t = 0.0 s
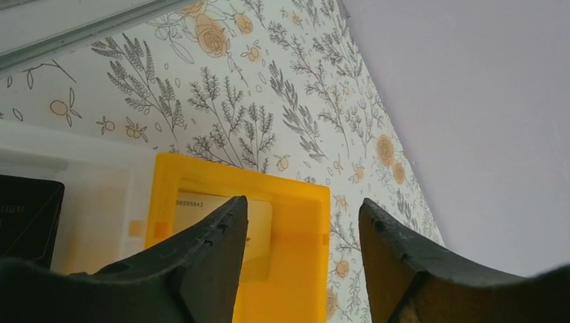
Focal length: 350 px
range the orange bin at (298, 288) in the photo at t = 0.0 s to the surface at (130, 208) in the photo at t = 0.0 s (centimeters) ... 12.5
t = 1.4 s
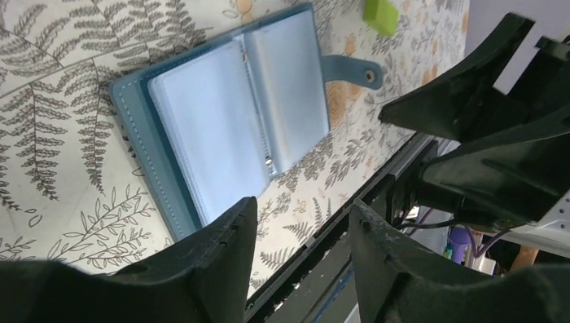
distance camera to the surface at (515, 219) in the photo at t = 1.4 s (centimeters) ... 20.3
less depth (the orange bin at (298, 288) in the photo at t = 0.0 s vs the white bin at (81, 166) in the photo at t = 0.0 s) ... white bin
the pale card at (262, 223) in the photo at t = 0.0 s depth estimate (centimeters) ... 24.8
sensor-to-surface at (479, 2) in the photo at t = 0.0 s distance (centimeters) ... 32.2
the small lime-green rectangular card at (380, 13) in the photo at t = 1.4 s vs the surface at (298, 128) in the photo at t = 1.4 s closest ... surface at (298, 128) in the photo at t = 1.4 s
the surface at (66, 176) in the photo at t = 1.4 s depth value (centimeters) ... 14.7
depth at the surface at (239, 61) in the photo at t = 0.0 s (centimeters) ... 29.5
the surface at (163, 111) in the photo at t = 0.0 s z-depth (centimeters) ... 24.6
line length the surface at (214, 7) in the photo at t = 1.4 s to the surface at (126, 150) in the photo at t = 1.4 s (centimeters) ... 8.7
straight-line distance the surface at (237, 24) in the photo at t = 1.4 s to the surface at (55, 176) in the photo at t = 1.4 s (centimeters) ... 12.1
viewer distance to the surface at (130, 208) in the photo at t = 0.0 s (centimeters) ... 14.9
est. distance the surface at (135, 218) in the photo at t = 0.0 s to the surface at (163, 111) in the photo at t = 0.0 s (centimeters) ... 11.4
